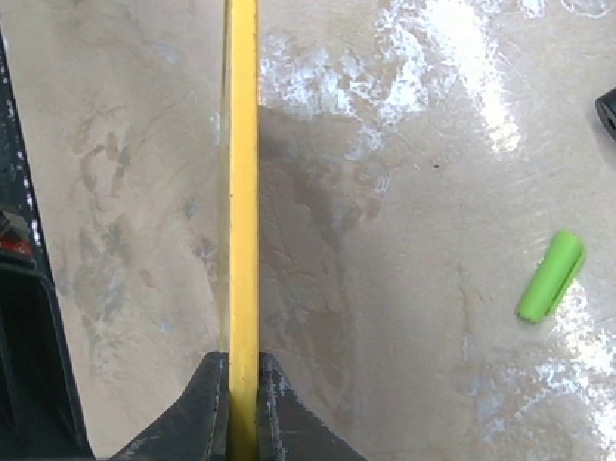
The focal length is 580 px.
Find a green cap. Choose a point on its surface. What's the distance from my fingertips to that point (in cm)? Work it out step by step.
Where the fingertips would meet: pixel (244, 366), depth ≈ 14.9 cm
Green cap: pixel (548, 277), depth ≈ 25.6 cm
Ahead = object depth - fingertip depth = 25.6 - 14.9 = 10.7 cm
Right of the fingertips ≈ 13.4 cm
Down from the fingertips ≈ -2.6 cm
Total distance = √(ahead² + right² + down²) = √(10.7² + 13.4² + (-2.6)²) = 17.3 cm
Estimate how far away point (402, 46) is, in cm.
29.7
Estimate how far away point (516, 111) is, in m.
0.274
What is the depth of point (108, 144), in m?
0.366
